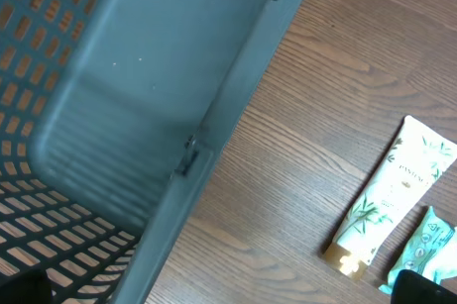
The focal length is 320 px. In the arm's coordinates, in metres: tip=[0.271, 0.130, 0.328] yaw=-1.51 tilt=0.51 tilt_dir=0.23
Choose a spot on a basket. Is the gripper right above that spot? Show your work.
Basket: at (74, 93)
Where the gripper would land: (239, 212)
Error right in the image ~ -0.239 m
Error up in the image ~ 0.167 m
Image right, in the arm's axes = (cos(yaw), sin(yaw)) = (cos(-1.51), sin(-1.51)) = (0.061, -0.998)
Image up, in the arm's axes = (-sin(yaw), cos(yaw)) = (0.998, 0.061)
Move = error right * image right + error up * image up = -0.239 * (0.061, -0.998) + 0.167 * (0.998, 0.061) = (0.152, 0.249) m
Target = tip + move = (0.271, 0.130) + (0.152, 0.249) = (0.423, 0.379) m
Distance to move = sqrt(0.152**2 + 0.249**2) = 0.292 m
Lined up (within 0.02 m)? 0.292 >= 0.02, so no
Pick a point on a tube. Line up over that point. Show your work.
Tube: at (423, 153)
Where the gripper would land: (239, 212)
Error right in the image ~ 0.224 m
Error up in the image ~ 0.077 m
Image right, in the arm's axes = (cos(yaw), sin(yaw)) = (cos(-1.51), sin(-1.51)) = (0.061, -0.998)
Image up, in the arm's axes = (-sin(yaw), cos(yaw)) = (0.998, 0.061)
Move = error right * image right + error up * image up = 0.224 * (0.061, -0.998) + 0.077 * (0.998, 0.061) = (0.091, -0.219) m
Target = tip + move = (0.271, 0.130) + (0.091, -0.219) = (0.362, -0.089) m
Distance to move = sqrt(0.091**2 + (-0.219)**2) = 0.237 m
Lined up already (within 0.02 m)? 0.237 >= 0.02, so no
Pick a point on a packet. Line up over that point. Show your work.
Packet: at (443, 253)
Where the gripper would land: (239, 212)
Error right in the image ~ 0.235 m
Error up in the image ~ -0.041 m
Image right, in the arm's axes = (cos(yaw), sin(yaw)) = (cos(-1.51), sin(-1.51)) = (0.061, -0.998)
Image up, in the arm's axes = (-sin(yaw), cos(yaw)) = (0.998, 0.061)
Move = error right * image right + error up * image up = 0.235 * (0.061, -0.998) + (-0.041) * (0.998, 0.061) = (-0.027, -0.237) m
Target = tip + move = (0.271, 0.130) + (-0.027, -0.237) = (0.244, -0.107) m
Distance to move = sqrt((-0.027)**2 + (-0.237)**2) = 0.239 m
Lined up already (within 0.02 m)? 0.239 >= 0.02, so no
